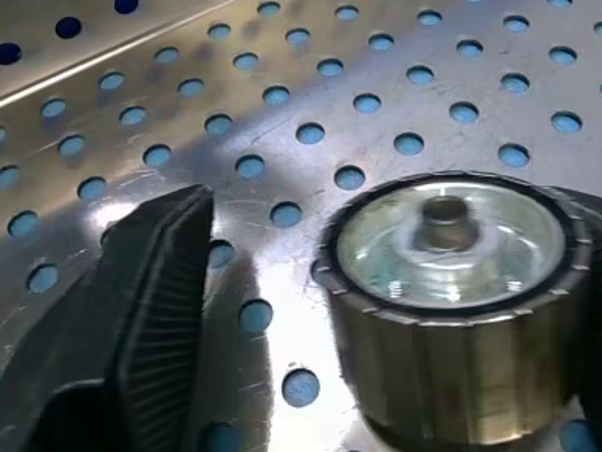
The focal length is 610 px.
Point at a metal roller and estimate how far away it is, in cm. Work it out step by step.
Position in the image: (460, 308)
Endpoints: (328, 298), (574, 339)
Span in the image = √((574 - 328)² + (339 - 298)²) = 249 px
Actual span ≈ 3.2 cm
Distance = focal length · actual span / span in the image = 610 · 3.2 / 249 = 7.8 cm
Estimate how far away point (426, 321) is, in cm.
7.2
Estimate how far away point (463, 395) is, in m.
0.077
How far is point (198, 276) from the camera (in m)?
0.096
